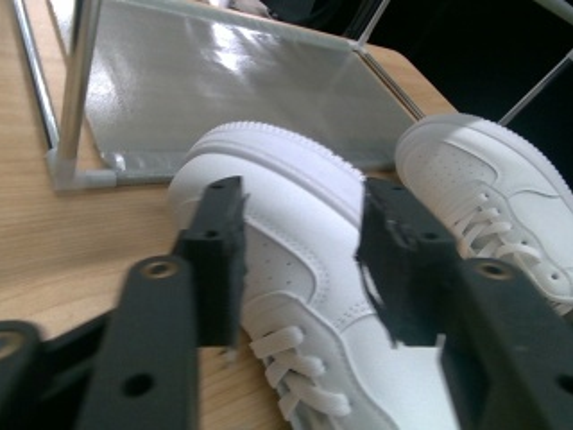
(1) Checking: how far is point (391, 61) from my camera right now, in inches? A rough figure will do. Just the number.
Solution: 27
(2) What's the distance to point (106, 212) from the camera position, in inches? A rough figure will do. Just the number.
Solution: 9
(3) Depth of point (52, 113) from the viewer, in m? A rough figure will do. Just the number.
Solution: 0.25
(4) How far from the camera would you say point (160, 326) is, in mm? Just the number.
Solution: 61
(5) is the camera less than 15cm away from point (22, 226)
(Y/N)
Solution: N.
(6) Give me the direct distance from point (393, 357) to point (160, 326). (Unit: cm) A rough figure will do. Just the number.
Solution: 13
